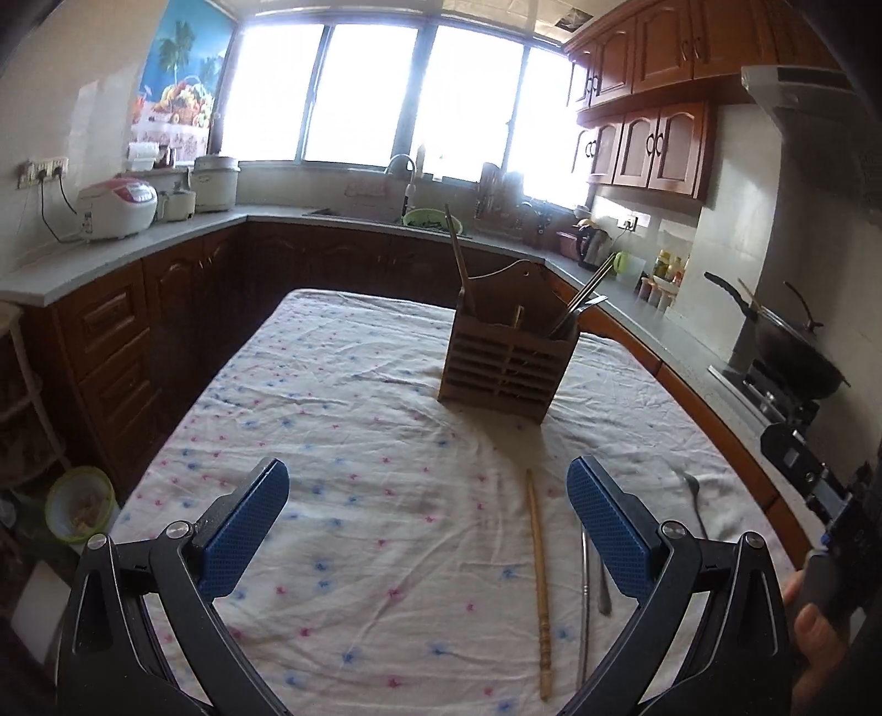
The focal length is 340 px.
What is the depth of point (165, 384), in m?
0.980
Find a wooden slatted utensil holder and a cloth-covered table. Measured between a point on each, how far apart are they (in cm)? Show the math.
Wooden slatted utensil holder: pixel (509, 361), depth ≈ 39.8 cm
Cloth-covered table: pixel (353, 418), depth ≈ 37.0 cm
Offset across the image ≈ 19.1 cm
Depth offset = 39.8 − 37.0 = 2.8 cm
Total distance = √(offset across the image² + depth offset²) = √(19.1² + 2.8²) = 19.3 cm
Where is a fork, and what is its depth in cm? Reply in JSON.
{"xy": [694, 491], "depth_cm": 32.1}
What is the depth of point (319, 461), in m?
0.303
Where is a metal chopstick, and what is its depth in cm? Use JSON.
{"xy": [585, 600], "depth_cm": 20.6}
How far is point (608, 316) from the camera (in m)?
0.959
